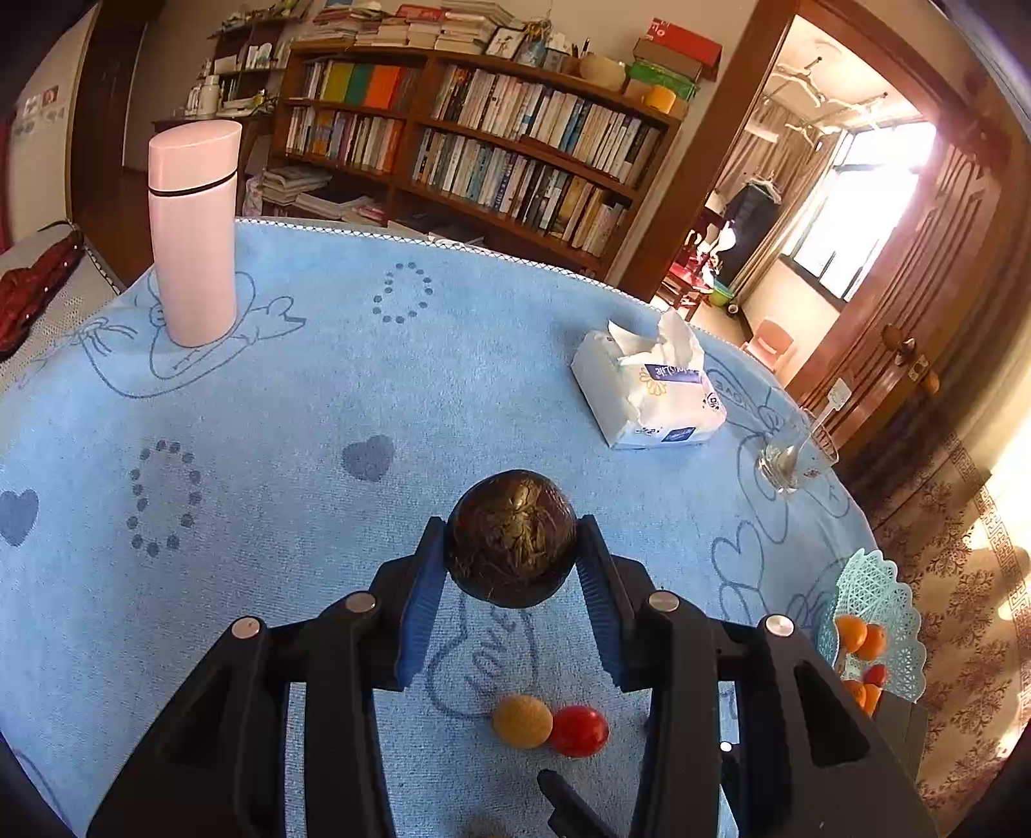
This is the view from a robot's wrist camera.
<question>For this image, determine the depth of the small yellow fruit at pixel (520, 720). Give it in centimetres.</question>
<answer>about 14.0 centimetres</answer>
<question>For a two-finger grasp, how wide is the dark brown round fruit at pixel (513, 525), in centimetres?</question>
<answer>about 3.8 centimetres</answer>
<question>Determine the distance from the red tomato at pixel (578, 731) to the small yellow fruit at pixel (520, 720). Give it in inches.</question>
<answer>about 1.2 inches</answer>
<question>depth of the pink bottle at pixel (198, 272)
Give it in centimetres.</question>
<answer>about 18.8 centimetres</answer>
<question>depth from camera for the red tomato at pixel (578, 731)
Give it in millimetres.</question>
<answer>about 141 millimetres</answer>
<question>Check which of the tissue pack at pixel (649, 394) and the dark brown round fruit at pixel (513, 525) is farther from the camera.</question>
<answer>the tissue pack</answer>
